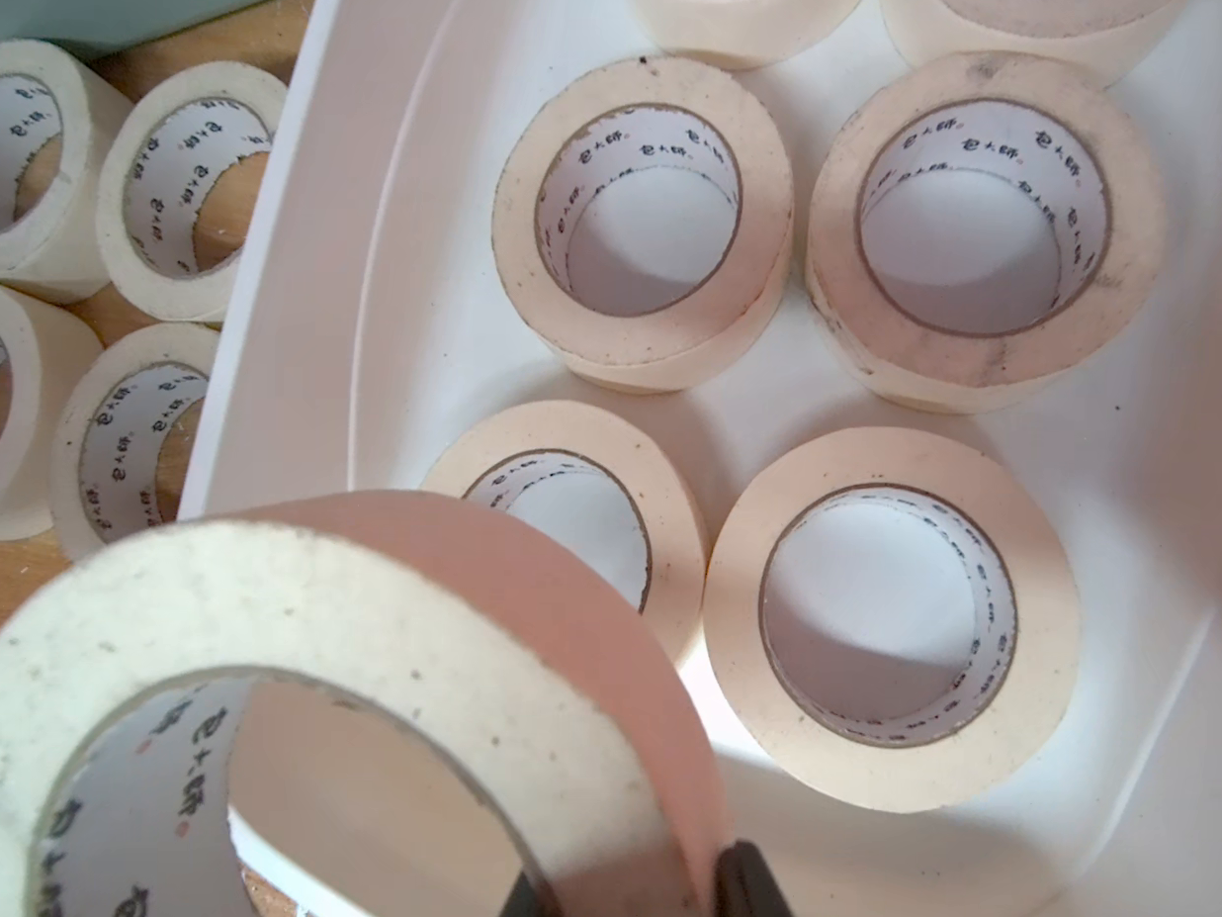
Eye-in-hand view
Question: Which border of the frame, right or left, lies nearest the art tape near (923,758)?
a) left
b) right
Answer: b

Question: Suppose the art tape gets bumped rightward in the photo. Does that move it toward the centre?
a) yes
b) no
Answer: b

